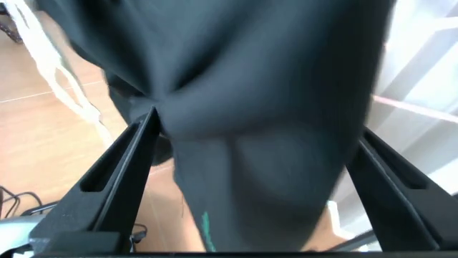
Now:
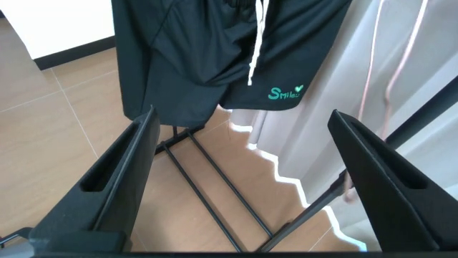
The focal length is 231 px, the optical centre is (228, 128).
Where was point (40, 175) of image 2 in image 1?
[83, 153]
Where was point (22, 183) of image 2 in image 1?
[67, 158]
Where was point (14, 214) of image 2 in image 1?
[57, 185]
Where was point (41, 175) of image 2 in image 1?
[83, 153]
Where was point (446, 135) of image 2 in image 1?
out of view
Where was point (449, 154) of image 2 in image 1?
out of view
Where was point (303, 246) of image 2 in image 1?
out of view
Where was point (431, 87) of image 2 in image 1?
out of view
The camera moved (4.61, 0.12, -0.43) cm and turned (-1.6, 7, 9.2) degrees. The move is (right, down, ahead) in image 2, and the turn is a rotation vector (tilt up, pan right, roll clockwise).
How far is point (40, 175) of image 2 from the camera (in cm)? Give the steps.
In image 1: (83, 153)
Lens distortion: small
With the camera's turn undone = (83, 153) rotated by (1.6, -7, -9.2) degrees = (47, 176)
Parallax in x = 47 - 40 = 7 px, too small to triangulate
Estimated depth: about 107.2 cm
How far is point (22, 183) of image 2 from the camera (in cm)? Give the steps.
In image 1: (67, 158)
Lens distortion: too large to triangulate
Estimated depth: about 103.3 cm
